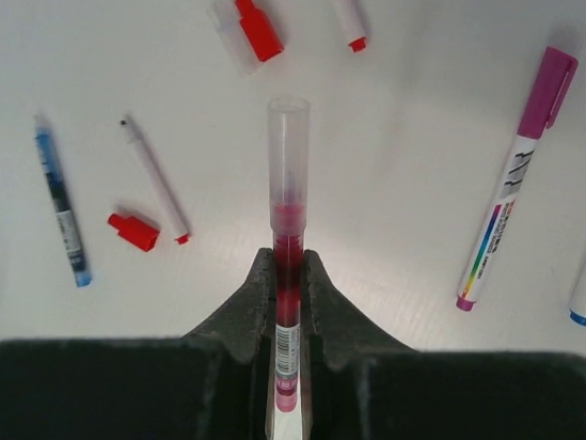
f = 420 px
Of the surface at (36, 56) and the surface at (264, 48), the one farther from the camera is the surface at (36, 56).
The distance from the camera to the surface at (142, 206) is 27.8 centimeters.
From where the picture was taken, the surface at (502, 16) is about 19.3 centimeters away.
Looking at the surface at (84, 423) and the surface at (66, 60), the camera sits closer to the surface at (84, 423).
The distance from the camera to the surface at (507, 224) comes out to 22.1 centimeters.
Straight-line distance, the surface at (142, 206) to the surface at (502, 16): 23.5 centimeters.
